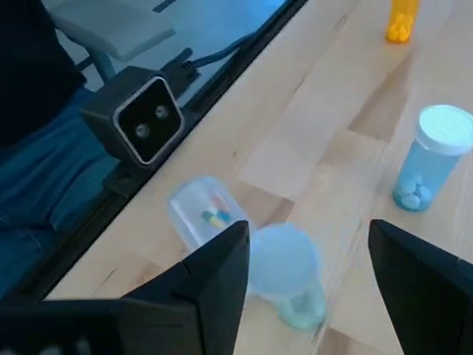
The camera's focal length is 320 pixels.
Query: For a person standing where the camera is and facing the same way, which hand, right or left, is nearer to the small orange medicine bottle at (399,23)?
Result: Right
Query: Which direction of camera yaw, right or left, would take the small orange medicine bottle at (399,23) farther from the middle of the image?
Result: Left
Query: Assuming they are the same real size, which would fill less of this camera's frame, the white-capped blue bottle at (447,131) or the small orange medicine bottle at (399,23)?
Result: The small orange medicine bottle
